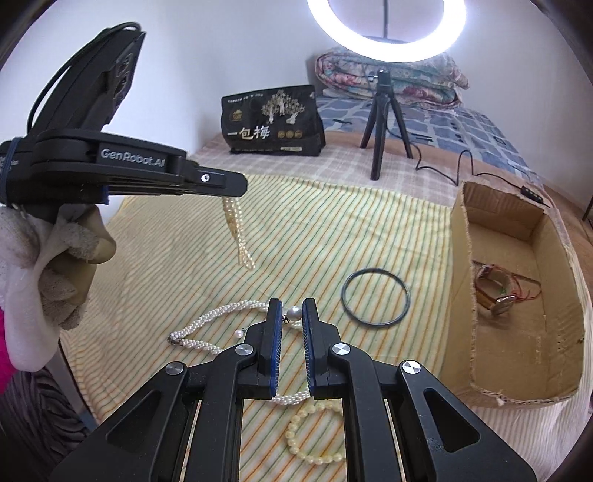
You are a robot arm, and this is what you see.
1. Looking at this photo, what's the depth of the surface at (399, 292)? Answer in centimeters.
21.1cm
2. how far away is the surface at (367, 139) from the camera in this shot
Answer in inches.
17.3in
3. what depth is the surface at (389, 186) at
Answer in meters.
0.334m
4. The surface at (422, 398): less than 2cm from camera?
No
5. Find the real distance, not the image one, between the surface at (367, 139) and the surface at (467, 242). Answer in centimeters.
35.8cm
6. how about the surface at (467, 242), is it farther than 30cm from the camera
No
